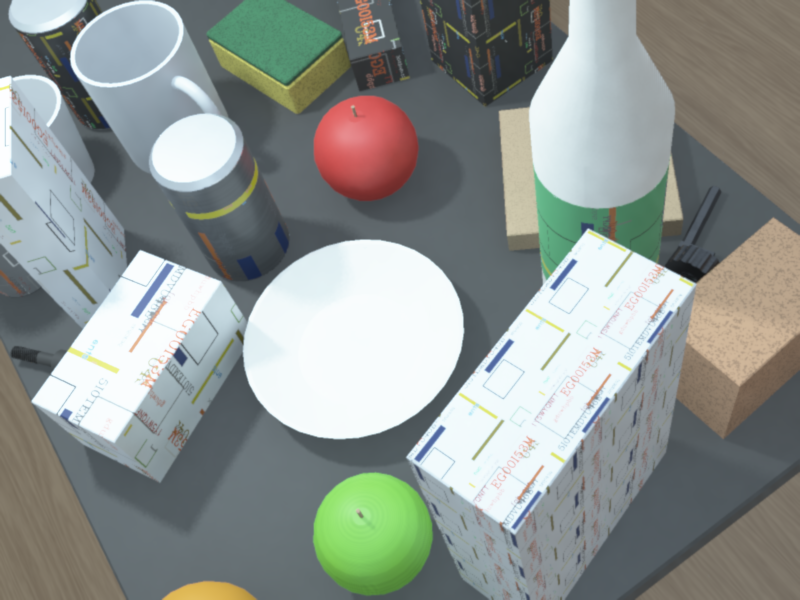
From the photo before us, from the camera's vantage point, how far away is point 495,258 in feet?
2.248

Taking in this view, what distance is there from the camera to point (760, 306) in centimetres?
54.3

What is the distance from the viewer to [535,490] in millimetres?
381

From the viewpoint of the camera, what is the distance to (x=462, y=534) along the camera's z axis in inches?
17.85

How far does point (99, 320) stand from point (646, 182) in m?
0.364

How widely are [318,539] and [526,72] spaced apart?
418mm

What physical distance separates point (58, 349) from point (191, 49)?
0.251 metres

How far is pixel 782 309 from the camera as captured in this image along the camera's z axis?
0.540 metres

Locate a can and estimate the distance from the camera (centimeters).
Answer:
(220,196), 62.4 centimeters

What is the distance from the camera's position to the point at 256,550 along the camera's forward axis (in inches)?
23.78

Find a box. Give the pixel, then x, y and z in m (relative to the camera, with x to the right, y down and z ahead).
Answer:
(558, 423), at (0.067, 0.052, 0.394)

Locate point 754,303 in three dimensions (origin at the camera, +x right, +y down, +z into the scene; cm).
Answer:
(20.6, 0.2, 54.5)

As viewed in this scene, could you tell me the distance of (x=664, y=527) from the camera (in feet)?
1.860

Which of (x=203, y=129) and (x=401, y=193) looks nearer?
(x=203, y=129)

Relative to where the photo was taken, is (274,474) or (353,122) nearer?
(274,474)

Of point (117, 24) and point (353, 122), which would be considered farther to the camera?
point (117, 24)

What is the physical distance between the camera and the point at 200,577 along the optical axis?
60.1 centimetres

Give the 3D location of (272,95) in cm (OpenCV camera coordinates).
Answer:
(-10.9, -17.4, 79.8)

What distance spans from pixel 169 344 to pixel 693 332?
0.326 m
